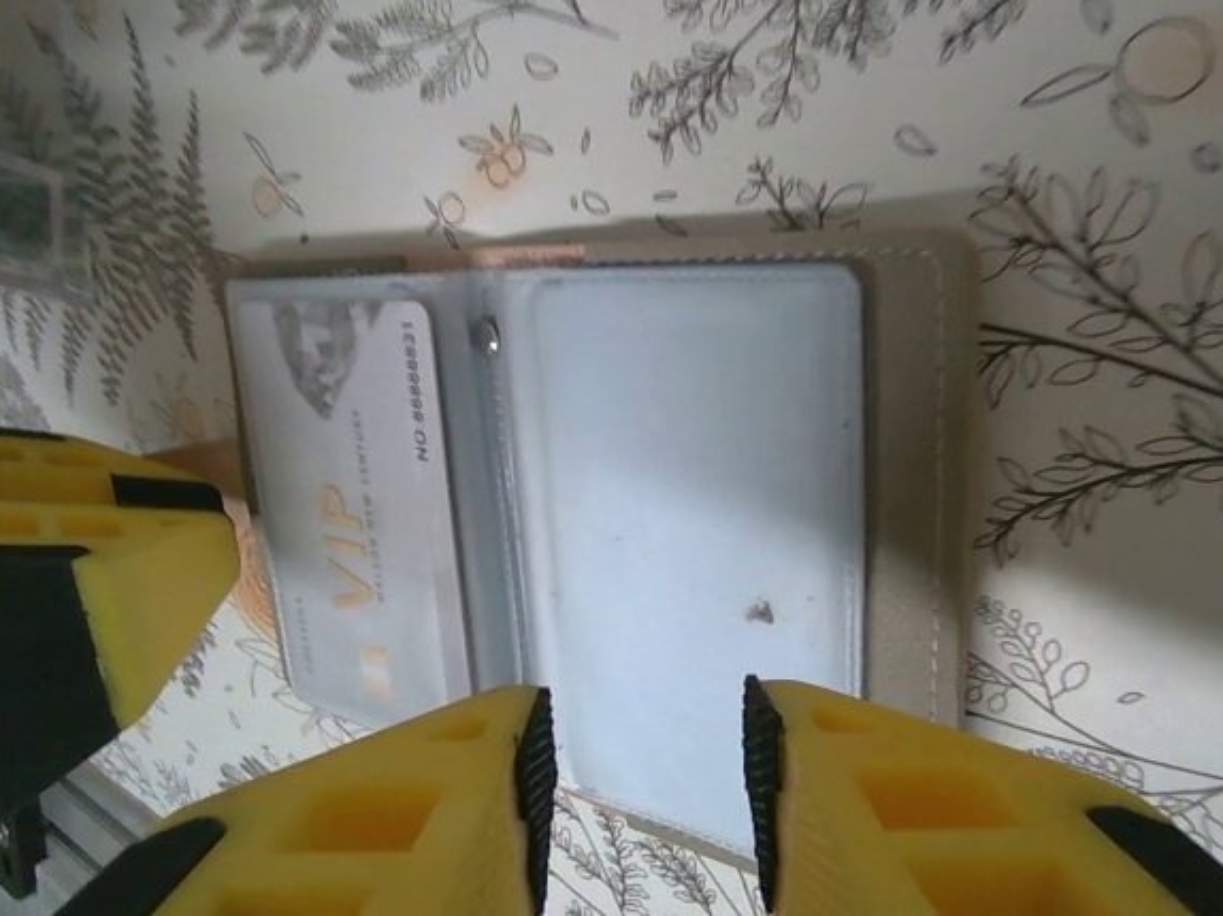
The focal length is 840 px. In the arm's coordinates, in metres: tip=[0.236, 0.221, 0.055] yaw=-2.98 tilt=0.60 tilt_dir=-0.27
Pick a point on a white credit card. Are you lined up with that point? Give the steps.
White credit card: at (337, 378)
Spot straight below the gripper: (781, 593)
Error right in the image: about -0.087 m
Error up in the image: about 0.027 m
Image right, in the arm's axes = (cos(yaw), sin(yaw)) = (cos(-2.98), sin(-2.98)) = (-0.987, -0.161)
Image up, in the arm's axes = (-sin(yaw), cos(yaw)) = (0.161, -0.987)
Move = error right * image right + error up * image up = -0.087 * (-0.987, -0.161) + 0.027 * (0.161, -0.987) = (0.090, -0.013) m
Goal = tip + move = (0.236, 0.221) + (0.090, -0.013) = (0.326, 0.208) m
Length of the move = sqrt(0.090^2 + (-0.013)^2) = 0.091 m
Lined up (within 0.02 m)? 0.091 >= 0.02, so no
